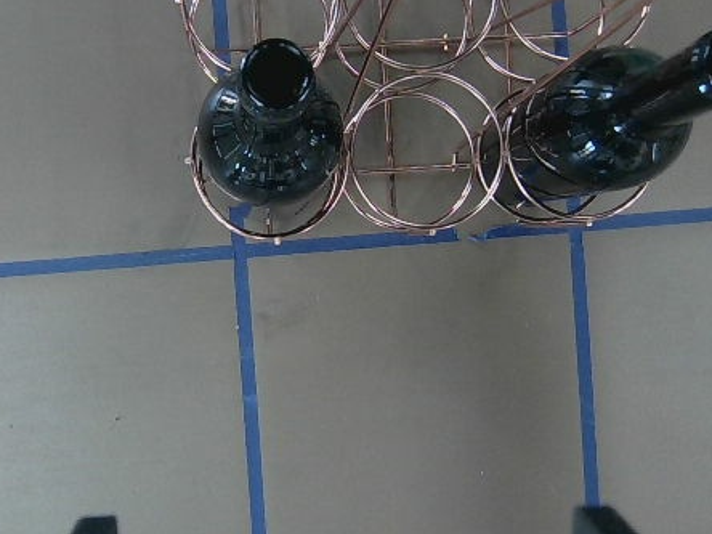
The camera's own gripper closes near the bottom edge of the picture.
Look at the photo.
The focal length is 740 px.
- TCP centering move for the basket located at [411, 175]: right 7.5 cm, then up 7.9 cm
